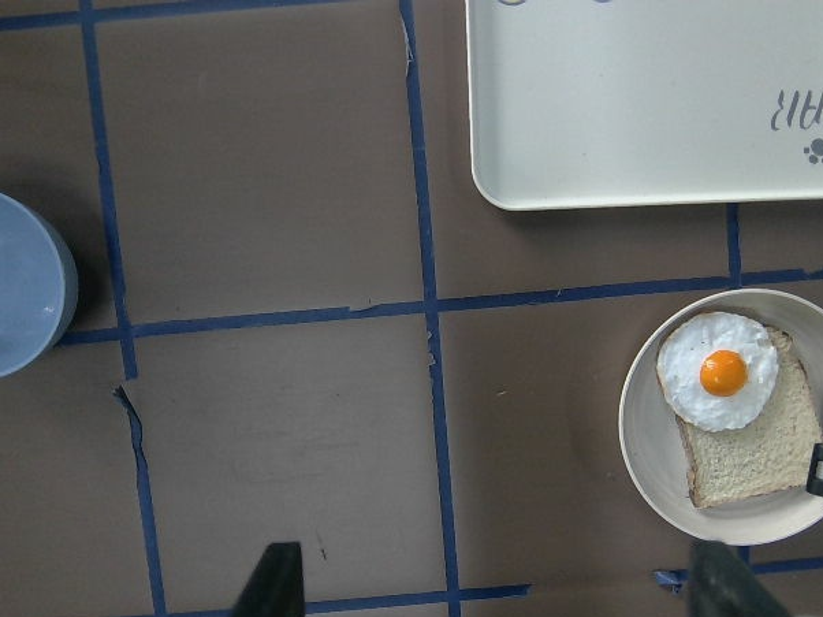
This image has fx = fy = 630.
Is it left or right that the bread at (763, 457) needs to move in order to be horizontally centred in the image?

Left

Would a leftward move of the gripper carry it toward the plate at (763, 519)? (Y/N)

N

